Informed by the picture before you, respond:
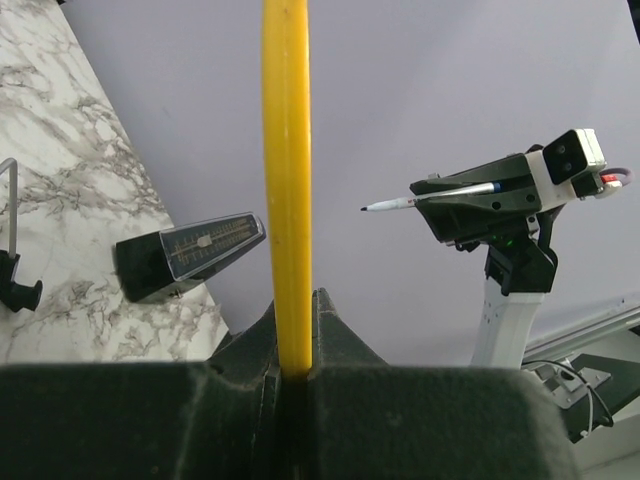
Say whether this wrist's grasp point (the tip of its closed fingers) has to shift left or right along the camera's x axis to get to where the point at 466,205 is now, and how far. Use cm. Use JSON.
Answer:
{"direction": "right", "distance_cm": 13.6}

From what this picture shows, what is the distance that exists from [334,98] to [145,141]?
1.291 feet

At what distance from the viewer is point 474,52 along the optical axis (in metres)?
0.74

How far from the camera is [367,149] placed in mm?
784

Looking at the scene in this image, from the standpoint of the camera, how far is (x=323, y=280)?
83.9cm

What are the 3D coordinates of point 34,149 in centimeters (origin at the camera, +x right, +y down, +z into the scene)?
(-36.4, -12.0, 48.9)

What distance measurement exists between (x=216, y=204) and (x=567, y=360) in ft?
2.76

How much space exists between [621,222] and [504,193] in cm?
62.4

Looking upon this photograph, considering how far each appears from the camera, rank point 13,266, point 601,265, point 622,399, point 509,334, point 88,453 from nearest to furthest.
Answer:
point 88,453 < point 13,266 < point 509,334 < point 622,399 < point 601,265

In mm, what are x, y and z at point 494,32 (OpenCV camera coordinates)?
(325, -402, 734)

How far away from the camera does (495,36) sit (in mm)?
735

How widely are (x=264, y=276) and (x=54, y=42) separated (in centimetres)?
55.1

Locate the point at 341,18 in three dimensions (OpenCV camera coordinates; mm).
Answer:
(36, -430, 739)

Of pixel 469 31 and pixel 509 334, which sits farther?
pixel 469 31

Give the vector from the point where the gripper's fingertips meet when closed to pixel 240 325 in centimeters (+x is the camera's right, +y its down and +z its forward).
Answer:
(-17.5, 16.0, 71.6)

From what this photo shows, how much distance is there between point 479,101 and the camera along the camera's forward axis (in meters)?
0.76

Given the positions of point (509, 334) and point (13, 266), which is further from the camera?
point (509, 334)

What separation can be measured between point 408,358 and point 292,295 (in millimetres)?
859

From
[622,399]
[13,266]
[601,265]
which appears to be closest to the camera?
[13,266]

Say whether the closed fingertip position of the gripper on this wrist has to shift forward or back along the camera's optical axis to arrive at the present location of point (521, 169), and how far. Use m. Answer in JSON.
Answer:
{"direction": "forward", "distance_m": 0.219}

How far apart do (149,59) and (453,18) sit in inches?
23.39

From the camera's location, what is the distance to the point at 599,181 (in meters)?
0.35

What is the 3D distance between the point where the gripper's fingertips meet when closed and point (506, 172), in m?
0.29

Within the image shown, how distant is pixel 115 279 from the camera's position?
21.04 inches

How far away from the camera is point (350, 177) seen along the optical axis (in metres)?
0.80

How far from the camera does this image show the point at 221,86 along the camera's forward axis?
77.4 centimetres

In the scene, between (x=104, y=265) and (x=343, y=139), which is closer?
(x=104, y=265)
